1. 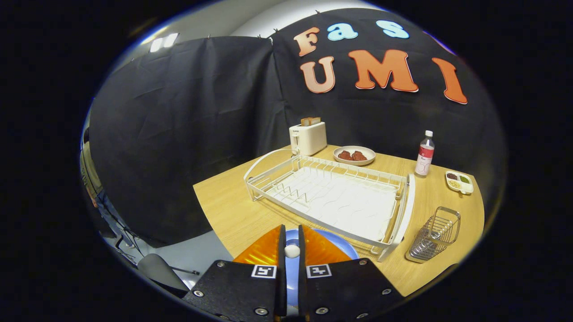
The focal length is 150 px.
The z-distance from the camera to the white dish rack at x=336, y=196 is 37.4 cm.
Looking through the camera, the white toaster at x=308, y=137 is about 63.2 cm away.
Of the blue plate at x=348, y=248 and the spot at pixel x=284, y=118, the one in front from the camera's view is the blue plate at x=348, y=248.
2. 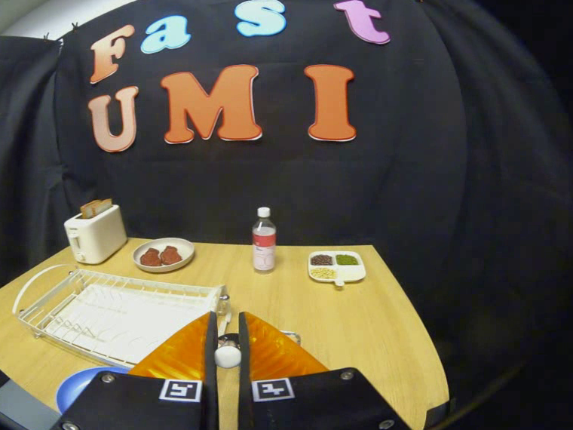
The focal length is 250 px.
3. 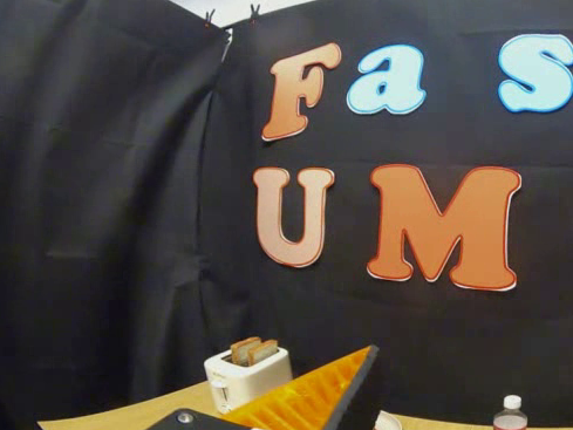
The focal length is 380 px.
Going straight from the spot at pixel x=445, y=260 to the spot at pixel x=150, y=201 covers 86.5 cm.
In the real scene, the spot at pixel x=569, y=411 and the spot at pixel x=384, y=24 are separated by 118.3 cm, point to point.
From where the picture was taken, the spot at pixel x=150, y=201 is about 113.1 cm away.
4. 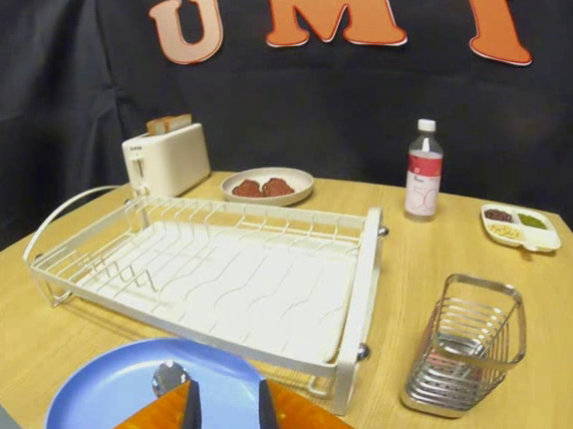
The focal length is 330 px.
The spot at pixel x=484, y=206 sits 55.0 cm from the camera.
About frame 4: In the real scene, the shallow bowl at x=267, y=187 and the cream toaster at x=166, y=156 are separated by 21.9 cm, point to point.
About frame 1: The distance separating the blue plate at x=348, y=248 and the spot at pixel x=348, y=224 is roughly 7.9 cm.
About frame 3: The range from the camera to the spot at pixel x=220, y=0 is 146.5 cm.
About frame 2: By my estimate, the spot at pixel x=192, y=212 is 81.6 cm from the camera.
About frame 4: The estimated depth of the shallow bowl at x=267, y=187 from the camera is 67.9 cm.
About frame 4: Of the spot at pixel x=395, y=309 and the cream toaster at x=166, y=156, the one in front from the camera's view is the spot at pixel x=395, y=309.
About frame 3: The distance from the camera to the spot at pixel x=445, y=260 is 72.8 cm.
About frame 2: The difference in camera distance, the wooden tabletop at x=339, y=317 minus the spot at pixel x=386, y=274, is -14.3 cm.
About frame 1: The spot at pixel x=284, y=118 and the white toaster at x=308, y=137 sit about 51.7 cm from each other.
